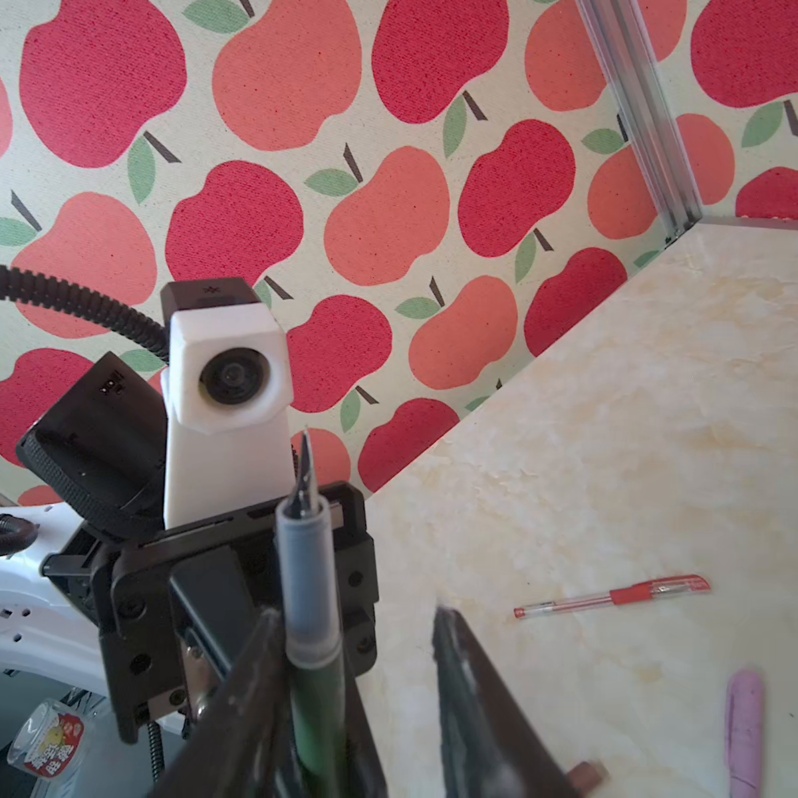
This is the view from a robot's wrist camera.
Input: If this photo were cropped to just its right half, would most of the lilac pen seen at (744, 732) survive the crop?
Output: Yes.
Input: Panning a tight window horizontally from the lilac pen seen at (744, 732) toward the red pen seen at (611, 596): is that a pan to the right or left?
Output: Left.
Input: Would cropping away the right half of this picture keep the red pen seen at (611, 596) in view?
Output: No.
